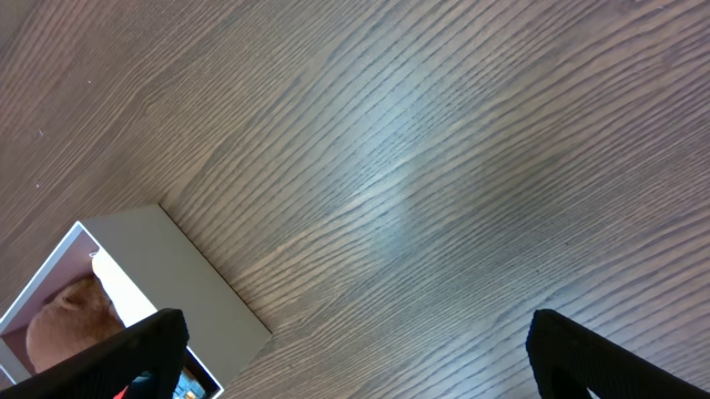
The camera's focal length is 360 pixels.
Where does the brown plush sit, left or right, with respect to the gripper?
Answer: left
In gripper-forward terms, how far away is the brown plush from the tips in centimetres?
Answer: 20.0 centimetres
